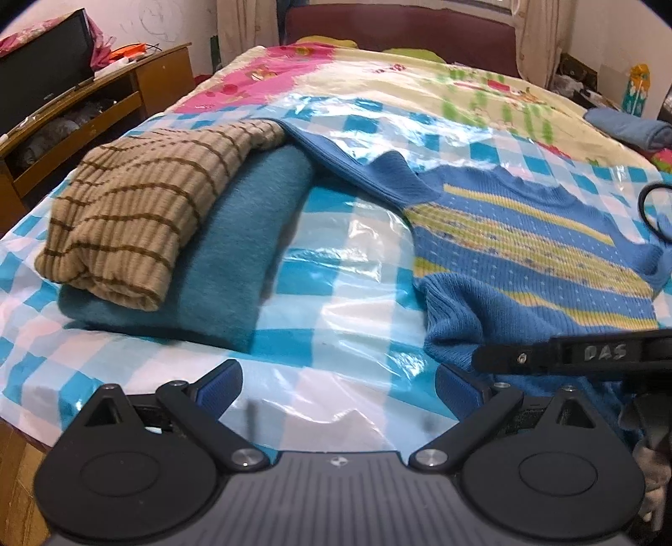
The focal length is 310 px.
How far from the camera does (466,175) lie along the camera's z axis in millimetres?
407

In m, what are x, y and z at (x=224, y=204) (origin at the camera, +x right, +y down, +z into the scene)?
(-0.099, -0.076, 0.252)

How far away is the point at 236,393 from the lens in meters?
0.14

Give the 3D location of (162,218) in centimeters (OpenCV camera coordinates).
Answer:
(-12.6, -5.3, 19.5)

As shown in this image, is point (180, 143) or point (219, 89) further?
point (219, 89)

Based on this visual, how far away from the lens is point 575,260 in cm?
30.3

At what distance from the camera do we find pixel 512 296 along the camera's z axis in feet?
0.90

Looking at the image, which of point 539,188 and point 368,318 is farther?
point 539,188

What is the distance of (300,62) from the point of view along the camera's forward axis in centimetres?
88.4

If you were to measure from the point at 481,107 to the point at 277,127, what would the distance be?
55.1cm

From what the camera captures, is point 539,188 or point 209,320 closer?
point 209,320

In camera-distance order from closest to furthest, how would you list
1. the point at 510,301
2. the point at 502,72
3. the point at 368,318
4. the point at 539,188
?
the point at 510,301 < the point at 368,318 < the point at 539,188 < the point at 502,72

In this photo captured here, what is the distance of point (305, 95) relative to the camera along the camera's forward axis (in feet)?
1.87

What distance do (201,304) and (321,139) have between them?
282 millimetres

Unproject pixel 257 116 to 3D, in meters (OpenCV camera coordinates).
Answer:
(-0.144, -0.310, 0.479)

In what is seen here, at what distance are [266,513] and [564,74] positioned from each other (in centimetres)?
235.7

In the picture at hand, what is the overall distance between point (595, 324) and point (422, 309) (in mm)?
203

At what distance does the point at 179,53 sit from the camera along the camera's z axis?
963 millimetres

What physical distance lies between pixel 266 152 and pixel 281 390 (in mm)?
256

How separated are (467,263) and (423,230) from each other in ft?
0.19

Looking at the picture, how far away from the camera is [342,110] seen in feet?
1.66

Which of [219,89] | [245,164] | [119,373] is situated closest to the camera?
[119,373]

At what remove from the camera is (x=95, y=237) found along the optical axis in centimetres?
19.3
